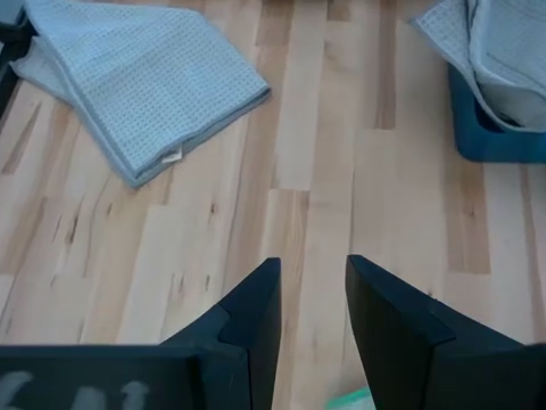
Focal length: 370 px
the light grey towel at <156, 81> horizontal offset from tool tip: Left 16.4 cm.
the light grey towel at <156, 81> above/below tool axis (wrist cam): Up 4.8 cm.
fingertips to the light grey towel at <156, 81> along approach axis: 38.9 cm.
